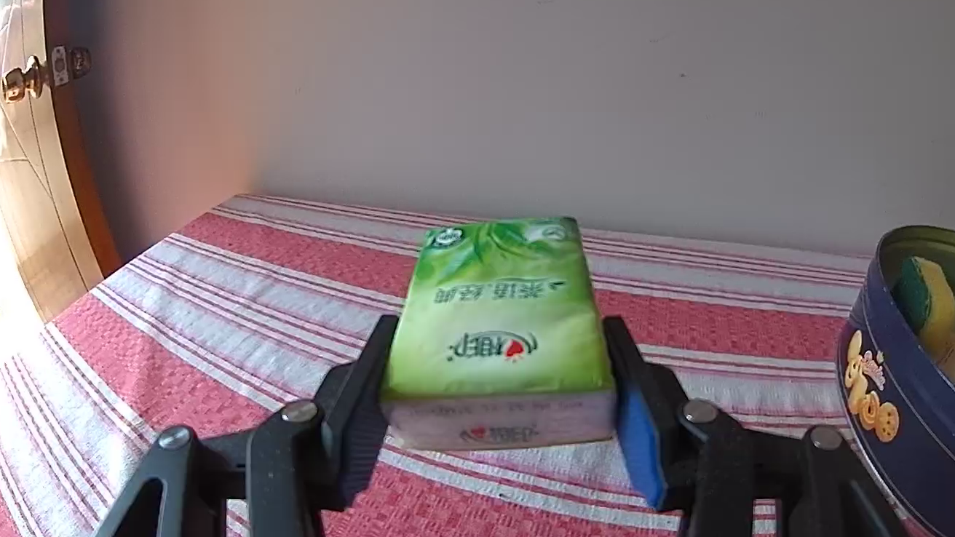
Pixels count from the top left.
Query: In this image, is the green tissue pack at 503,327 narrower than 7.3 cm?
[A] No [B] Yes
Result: B
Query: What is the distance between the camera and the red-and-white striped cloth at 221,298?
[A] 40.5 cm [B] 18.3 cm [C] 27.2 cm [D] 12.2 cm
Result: C
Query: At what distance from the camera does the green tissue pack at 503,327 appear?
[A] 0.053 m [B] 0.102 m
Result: B
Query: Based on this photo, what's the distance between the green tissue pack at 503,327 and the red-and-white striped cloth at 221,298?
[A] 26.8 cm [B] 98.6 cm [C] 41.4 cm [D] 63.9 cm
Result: A
